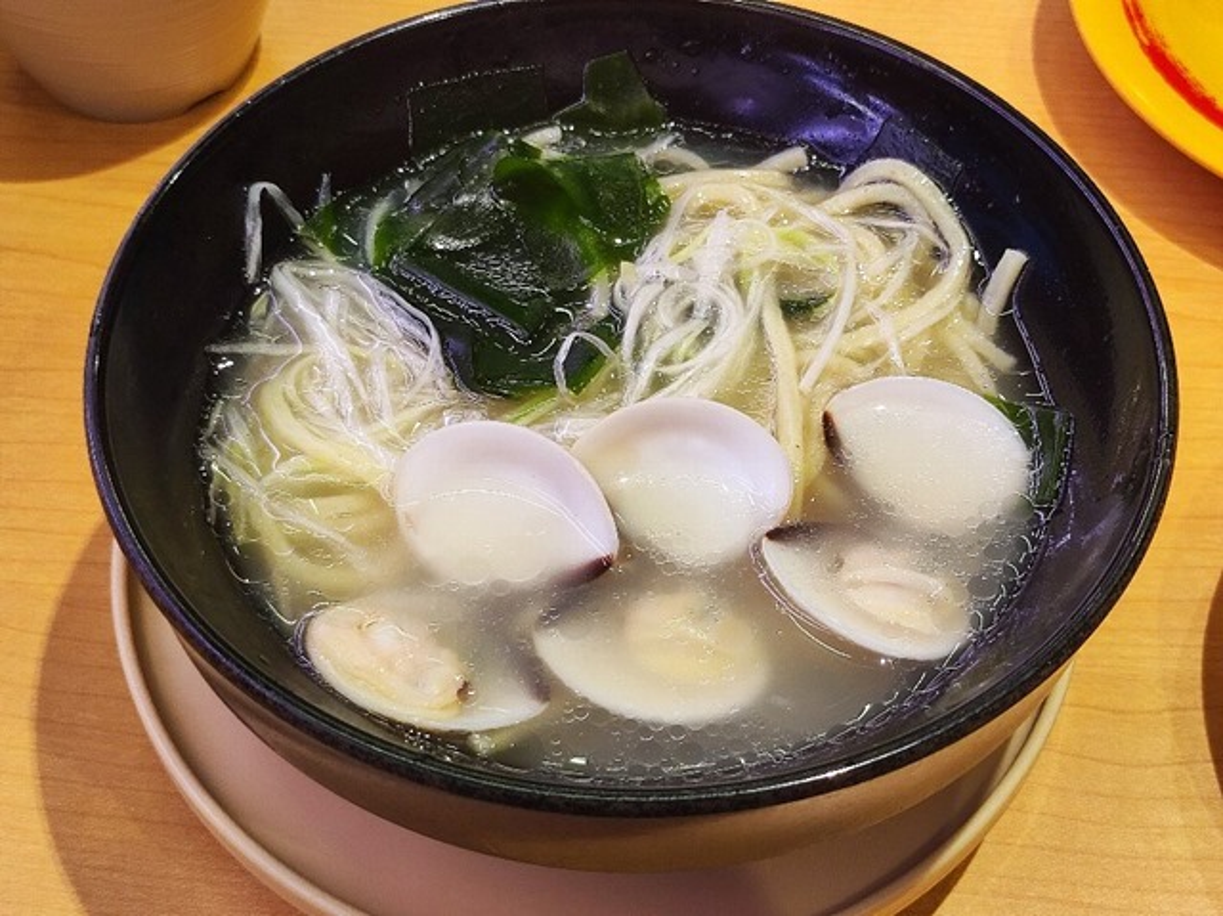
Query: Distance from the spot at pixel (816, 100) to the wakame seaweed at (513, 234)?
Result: 7.2 centimetres
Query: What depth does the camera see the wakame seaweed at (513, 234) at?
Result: 34.0 centimetres
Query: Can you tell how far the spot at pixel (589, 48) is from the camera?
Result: 36.1 centimetres
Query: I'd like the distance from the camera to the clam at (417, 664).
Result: 27.7 centimetres
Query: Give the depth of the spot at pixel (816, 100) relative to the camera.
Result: 36.1 centimetres
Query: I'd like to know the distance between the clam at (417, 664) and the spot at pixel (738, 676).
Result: 5.1 centimetres
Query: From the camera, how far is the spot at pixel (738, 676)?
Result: 28.2 centimetres
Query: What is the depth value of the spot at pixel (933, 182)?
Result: 35.0 centimetres
